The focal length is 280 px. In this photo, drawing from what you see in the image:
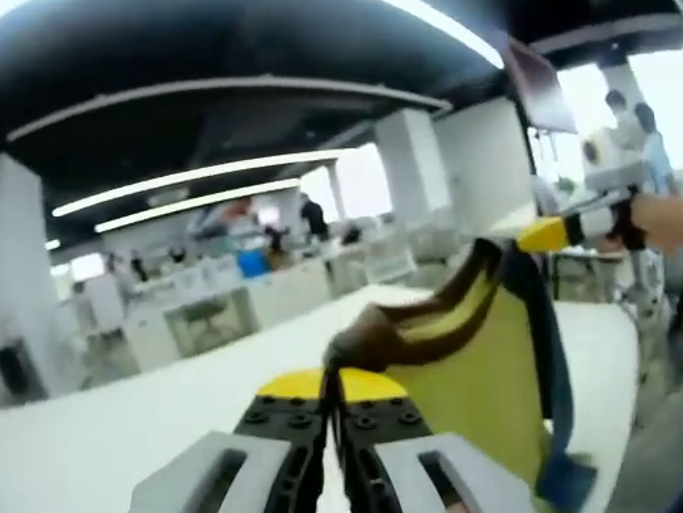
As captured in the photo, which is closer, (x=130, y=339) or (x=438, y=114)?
(x=130, y=339)

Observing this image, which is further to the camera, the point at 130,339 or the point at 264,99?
the point at 264,99

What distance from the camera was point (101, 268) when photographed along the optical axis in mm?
3435

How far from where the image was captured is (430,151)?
4371mm

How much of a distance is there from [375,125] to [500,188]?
100.77 inches

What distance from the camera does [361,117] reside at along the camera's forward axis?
14.760 feet

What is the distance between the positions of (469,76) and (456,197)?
2.426 metres

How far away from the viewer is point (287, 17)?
179.1 centimetres

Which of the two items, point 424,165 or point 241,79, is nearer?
point 241,79

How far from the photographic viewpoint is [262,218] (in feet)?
17.633

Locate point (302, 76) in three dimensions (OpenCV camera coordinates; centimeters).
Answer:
(-46.1, -220.4, 289.5)

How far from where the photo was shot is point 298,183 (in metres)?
6.691

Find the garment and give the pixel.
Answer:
[489, 375]

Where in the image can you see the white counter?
(96, 449)

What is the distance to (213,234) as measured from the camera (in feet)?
20.189

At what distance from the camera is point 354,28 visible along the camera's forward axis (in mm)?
2173

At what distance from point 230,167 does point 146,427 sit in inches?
205.53

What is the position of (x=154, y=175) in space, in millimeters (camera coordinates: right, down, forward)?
(-3247, -1408, 3908)

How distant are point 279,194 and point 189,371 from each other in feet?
20.599
